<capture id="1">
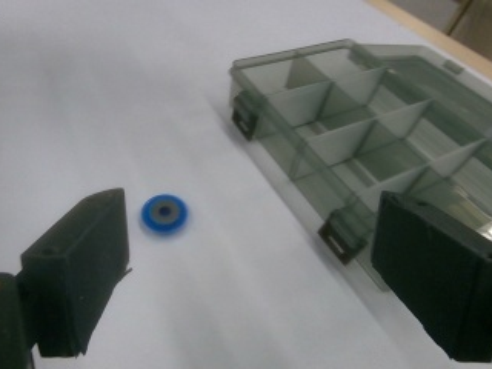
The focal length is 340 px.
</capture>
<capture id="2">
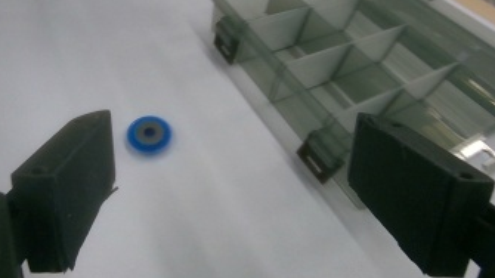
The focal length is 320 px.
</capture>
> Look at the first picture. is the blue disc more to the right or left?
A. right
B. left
B. left
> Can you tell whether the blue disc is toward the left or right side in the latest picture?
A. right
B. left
B. left
